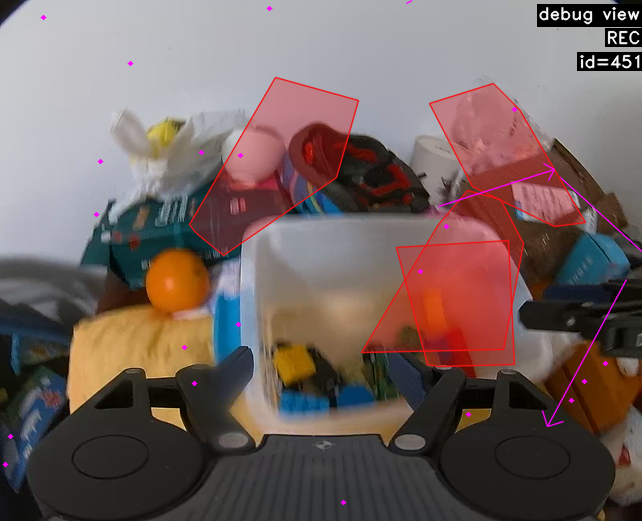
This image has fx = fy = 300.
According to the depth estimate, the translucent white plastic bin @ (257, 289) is 23 cm from the camera.
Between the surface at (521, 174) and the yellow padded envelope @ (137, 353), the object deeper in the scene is the surface at (521, 174).
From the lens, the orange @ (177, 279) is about 34 cm away.
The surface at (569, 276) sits 32 cm from the camera.
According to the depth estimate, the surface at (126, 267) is 37 cm from the camera.
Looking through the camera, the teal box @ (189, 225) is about 36 cm away.
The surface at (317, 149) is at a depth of 42 cm.
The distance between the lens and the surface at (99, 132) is 36 cm.
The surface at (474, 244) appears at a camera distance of 31 cm.
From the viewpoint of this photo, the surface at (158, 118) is 39 cm away.
